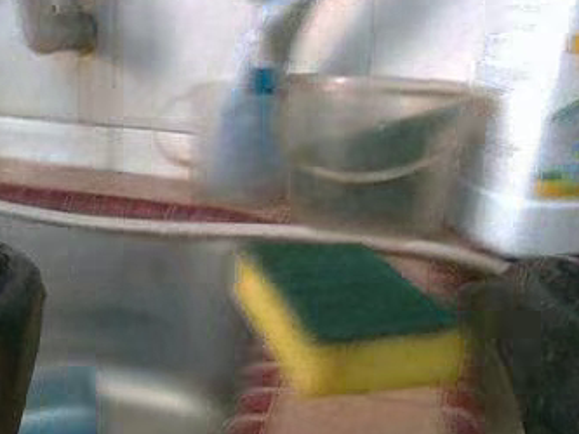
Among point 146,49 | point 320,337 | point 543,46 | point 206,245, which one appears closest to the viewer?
point 320,337

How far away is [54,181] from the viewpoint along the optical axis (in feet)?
1.670

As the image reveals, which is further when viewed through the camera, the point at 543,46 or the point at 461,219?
the point at 461,219

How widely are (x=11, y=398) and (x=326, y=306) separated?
0.212 m

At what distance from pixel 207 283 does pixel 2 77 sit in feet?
0.809

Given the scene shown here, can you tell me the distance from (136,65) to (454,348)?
1.114 ft

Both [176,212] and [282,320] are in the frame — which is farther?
[176,212]

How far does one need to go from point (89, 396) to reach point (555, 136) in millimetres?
297

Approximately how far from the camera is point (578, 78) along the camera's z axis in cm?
39.2

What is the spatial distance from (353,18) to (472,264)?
7.52 inches

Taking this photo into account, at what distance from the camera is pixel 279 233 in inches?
16.68

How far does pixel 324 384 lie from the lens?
266 millimetres

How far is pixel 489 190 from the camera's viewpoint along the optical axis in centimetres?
42.7

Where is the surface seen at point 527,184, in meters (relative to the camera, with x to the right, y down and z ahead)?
(0.131, -0.017, 0.408)

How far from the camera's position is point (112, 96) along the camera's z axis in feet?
1.734

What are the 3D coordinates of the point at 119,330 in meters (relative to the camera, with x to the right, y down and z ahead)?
(-0.121, 0.081, 0.483)

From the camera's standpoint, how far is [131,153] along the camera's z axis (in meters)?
0.539

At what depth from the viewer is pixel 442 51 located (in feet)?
1.605

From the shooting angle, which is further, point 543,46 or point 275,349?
point 543,46

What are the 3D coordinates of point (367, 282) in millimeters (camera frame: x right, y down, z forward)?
(33, 29, 313)

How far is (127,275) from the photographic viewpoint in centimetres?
46.6

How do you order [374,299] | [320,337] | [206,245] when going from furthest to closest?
1. [206,245]
2. [374,299]
3. [320,337]

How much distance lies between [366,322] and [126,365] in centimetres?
26.6
